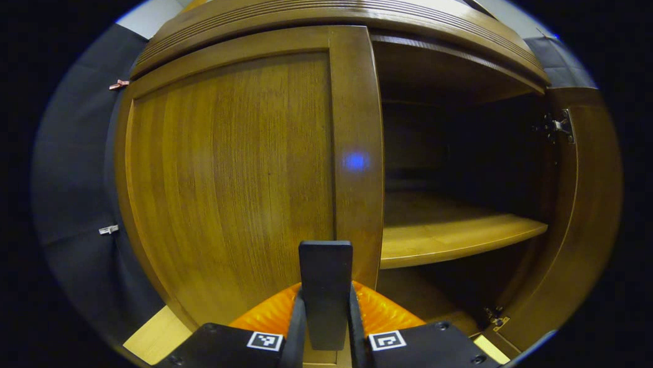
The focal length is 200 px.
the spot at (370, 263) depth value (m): 0.144
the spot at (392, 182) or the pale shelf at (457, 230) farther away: spot at (392, 182)
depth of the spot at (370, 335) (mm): 60
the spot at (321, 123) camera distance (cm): 13.6
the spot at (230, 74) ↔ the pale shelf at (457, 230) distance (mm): 284
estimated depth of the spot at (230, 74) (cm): 12.8
